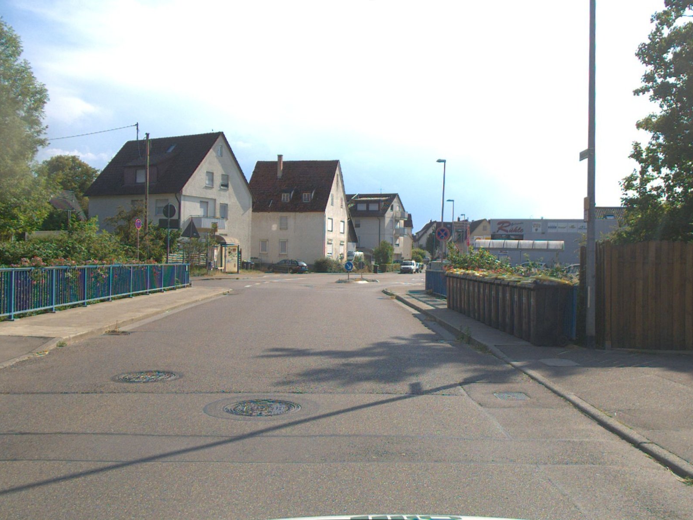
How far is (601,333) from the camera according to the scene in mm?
12451

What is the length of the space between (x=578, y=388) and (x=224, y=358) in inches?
204

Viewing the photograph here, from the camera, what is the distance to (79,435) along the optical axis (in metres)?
6.28

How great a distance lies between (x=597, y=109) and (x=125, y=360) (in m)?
8.56

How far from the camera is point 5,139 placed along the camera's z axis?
26338 millimetres

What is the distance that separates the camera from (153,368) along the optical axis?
31.9ft

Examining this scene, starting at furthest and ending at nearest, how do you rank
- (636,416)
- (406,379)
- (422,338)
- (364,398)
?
(422,338)
(406,379)
(364,398)
(636,416)

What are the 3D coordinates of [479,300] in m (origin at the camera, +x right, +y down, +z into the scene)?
(3.17, 0.92, 16.61)

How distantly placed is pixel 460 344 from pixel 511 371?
3614mm

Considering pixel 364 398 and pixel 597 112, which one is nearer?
pixel 364 398

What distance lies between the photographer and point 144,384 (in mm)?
8714

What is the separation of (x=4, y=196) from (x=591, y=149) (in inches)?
860

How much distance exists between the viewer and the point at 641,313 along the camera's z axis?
11495 mm

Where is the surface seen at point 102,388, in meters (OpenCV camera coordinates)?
(-2.91, 1.47, 8.46)

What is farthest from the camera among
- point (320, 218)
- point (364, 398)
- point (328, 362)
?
point (320, 218)

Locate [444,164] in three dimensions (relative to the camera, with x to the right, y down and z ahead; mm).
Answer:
(6663, -6142, 47256)

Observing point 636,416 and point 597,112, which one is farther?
point 597,112

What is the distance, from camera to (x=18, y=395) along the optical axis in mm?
8004

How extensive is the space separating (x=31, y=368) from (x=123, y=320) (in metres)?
5.67

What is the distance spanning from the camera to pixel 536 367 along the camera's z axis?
33.2 ft

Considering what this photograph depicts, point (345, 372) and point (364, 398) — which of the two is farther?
point (345, 372)

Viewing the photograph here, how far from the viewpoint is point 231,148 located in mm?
65608

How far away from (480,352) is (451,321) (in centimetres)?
456
